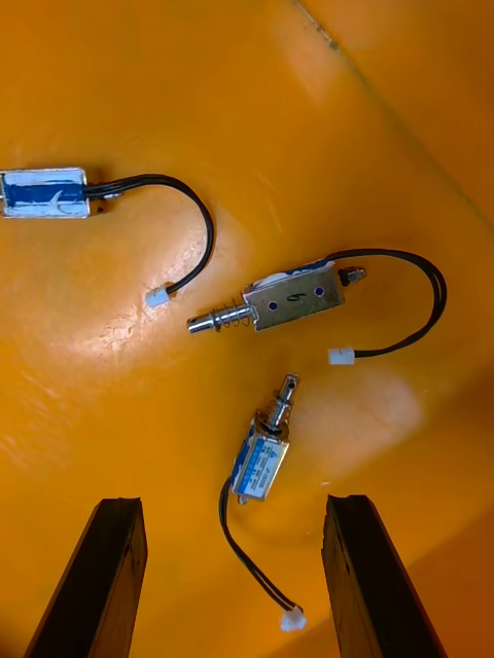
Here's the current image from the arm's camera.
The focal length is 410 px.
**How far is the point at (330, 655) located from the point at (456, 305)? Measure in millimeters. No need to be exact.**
That's roughly 165mm.

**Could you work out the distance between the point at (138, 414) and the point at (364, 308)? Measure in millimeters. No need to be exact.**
About 97mm apart.

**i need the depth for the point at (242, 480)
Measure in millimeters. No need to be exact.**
Somewhere near 152mm.

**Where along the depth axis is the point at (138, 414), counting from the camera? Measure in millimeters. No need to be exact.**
It's about 163mm away.

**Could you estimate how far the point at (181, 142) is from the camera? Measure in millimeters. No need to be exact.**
The point at (181, 142) sits about 133mm away.

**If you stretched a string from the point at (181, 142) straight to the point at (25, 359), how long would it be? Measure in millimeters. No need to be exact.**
Estimated: 103mm.

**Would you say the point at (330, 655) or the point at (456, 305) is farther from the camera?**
I think the point at (330, 655).

